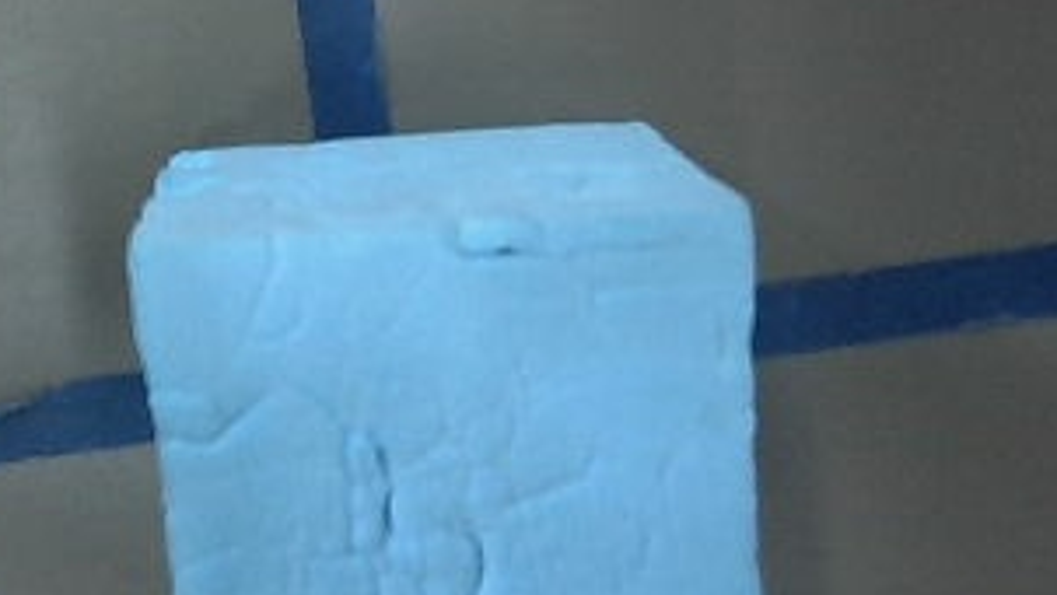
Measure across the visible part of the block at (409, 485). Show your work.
True span ≈ 5.5 cm
Opposite edges: (164, 503), (750, 461)
Span in pixels = √((750 − 164)² + (503 − 461)²) = 588 px
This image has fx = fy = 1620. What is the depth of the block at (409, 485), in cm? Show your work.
Distance from the camera = focal length × true span ÷ span in pixels = 1620 × 5.5 ÷ 588 = 15.2 cm
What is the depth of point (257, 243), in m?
0.15
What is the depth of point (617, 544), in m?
0.15
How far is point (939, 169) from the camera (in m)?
0.20
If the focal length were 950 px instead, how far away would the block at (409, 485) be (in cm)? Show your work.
Distance from the camera = focal length × true span ÷ span in pixels = 950 × 5.5 ÷ 588 = 8.9 cm
